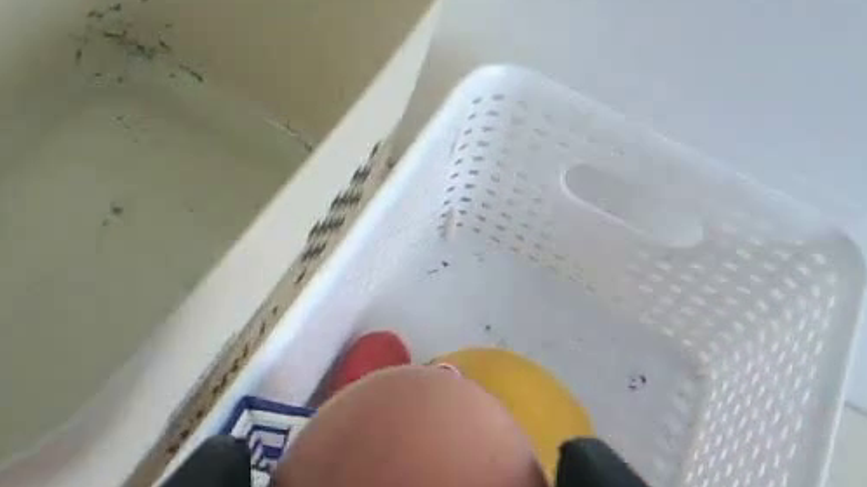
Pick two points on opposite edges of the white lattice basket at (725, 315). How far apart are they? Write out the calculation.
Actual size ≈ 14.5 cm
Edge pixels: (355, 229), (841, 392)
Size in the image = √((841 - 355)² + (392 - 229)²) = 513 px
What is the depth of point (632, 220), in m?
0.316
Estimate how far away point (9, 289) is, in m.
0.315
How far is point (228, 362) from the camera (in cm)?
22.0
